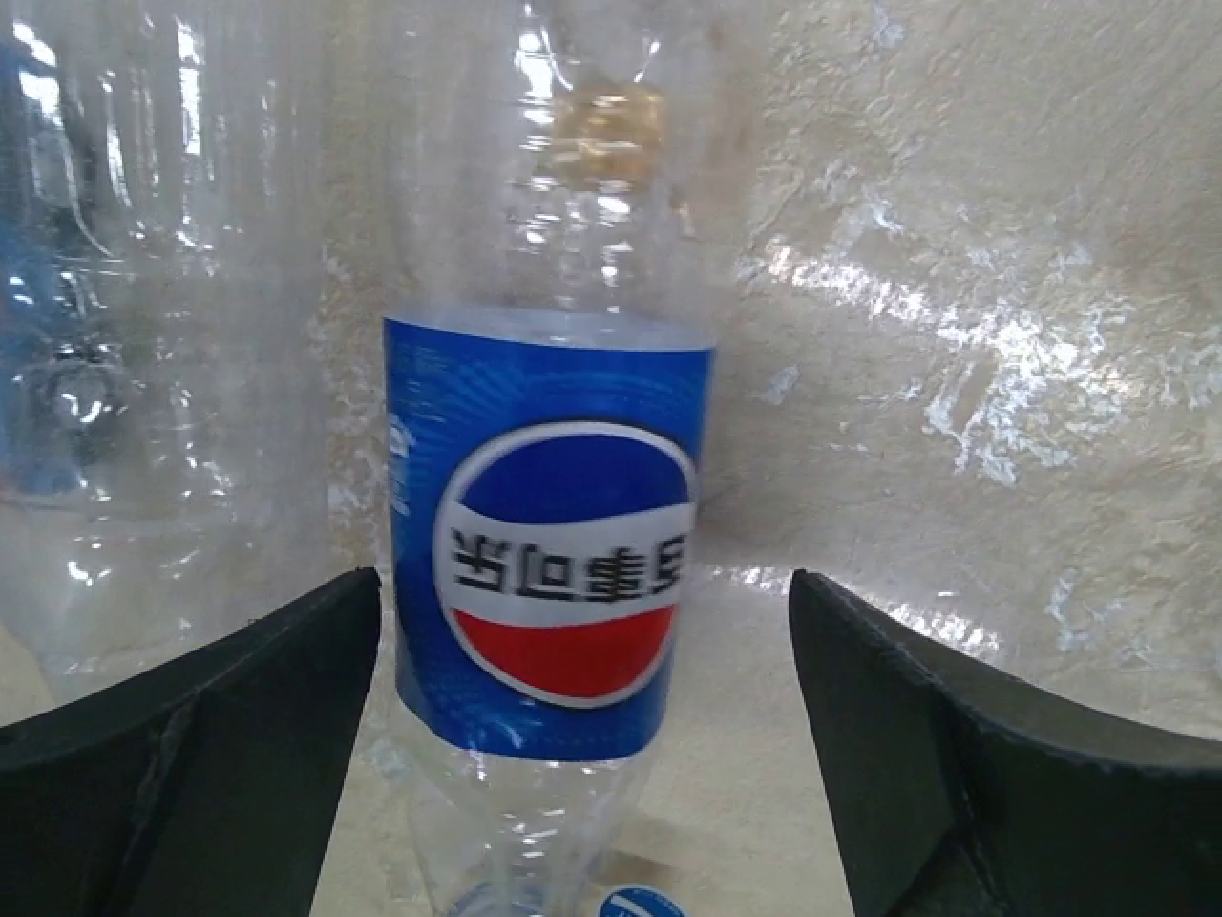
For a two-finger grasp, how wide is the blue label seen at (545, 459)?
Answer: 0.052 m
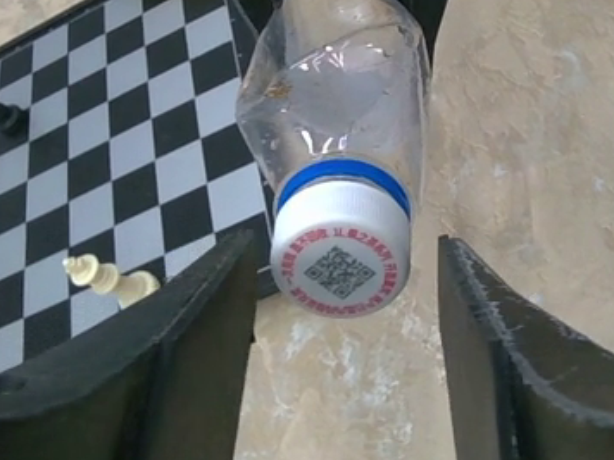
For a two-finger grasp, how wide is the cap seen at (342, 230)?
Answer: 0.028 m
